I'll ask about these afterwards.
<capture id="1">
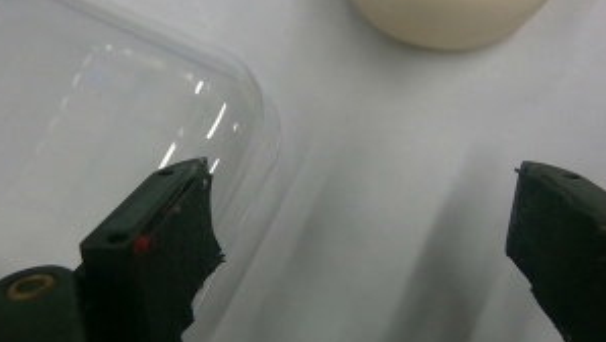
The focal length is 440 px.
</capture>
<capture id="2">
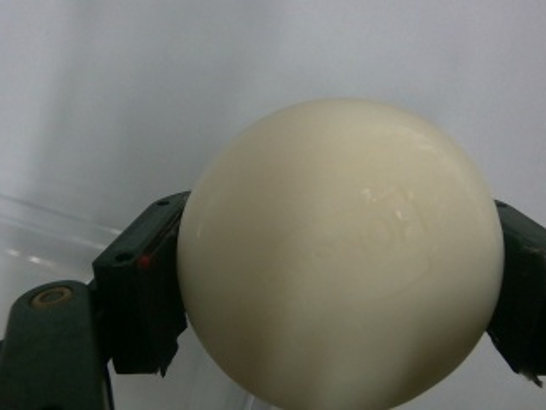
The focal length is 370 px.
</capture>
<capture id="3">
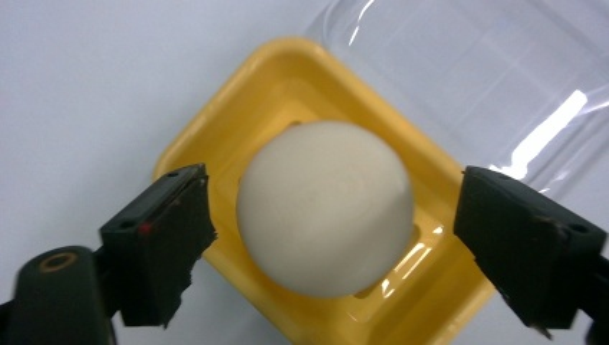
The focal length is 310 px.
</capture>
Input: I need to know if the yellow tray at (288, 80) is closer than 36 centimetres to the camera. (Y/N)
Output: Y
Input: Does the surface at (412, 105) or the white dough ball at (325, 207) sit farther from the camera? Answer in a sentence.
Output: The surface at (412, 105) is the farther one.
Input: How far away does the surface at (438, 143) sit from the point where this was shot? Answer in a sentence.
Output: That's 15.5 centimetres.
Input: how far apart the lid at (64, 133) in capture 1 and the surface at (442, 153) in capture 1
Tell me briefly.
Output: Looks like 12.7 centimetres.
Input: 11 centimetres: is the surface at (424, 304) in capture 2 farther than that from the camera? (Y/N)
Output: N
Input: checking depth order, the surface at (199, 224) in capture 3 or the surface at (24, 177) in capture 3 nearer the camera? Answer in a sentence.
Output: The surface at (199, 224) in capture 3 is closer.
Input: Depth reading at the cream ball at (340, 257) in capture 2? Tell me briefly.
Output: 6.6 centimetres or so.
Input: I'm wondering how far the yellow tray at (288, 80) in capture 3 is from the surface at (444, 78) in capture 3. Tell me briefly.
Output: Approximately 7.9 centimetres.
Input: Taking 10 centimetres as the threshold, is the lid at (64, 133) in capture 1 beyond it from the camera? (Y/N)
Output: Y
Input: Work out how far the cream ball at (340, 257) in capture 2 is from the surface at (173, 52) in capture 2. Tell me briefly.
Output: About 10.3 centimetres, straight-line.
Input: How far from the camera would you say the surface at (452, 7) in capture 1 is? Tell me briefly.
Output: Close to 10.7 centimetres.
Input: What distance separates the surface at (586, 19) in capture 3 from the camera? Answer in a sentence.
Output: I'd say 15.3 centimetres.
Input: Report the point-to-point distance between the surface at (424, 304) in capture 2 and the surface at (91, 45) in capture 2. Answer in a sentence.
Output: I'd say 13.6 centimetres.
